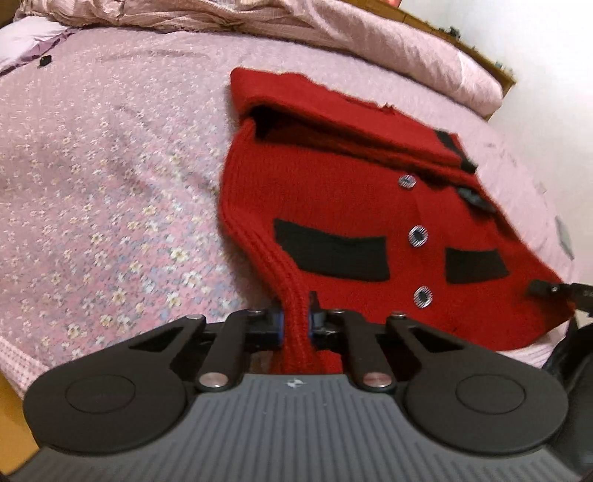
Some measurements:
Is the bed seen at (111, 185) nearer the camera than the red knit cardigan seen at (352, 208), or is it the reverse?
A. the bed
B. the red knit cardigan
A. the bed
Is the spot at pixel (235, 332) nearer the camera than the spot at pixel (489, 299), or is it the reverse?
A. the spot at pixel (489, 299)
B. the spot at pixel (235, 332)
B. the spot at pixel (235, 332)
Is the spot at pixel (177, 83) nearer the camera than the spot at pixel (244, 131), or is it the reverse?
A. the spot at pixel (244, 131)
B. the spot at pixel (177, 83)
A. the spot at pixel (244, 131)
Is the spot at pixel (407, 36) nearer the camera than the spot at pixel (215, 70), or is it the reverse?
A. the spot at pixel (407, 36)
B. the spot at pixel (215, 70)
B. the spot at pixel (215, 70)
